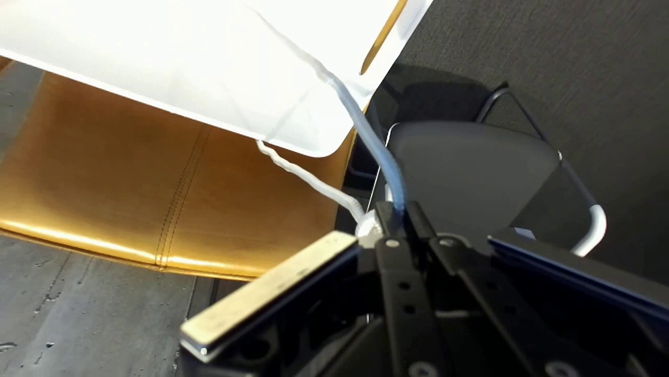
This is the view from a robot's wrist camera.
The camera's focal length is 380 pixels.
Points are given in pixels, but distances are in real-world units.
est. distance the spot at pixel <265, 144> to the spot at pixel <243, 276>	18 centimetres.
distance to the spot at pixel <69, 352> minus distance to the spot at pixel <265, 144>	-11 centimetres.
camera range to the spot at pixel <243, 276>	41 centimetres.
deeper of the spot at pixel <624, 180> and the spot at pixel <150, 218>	The spot at pixel <624, 180>.
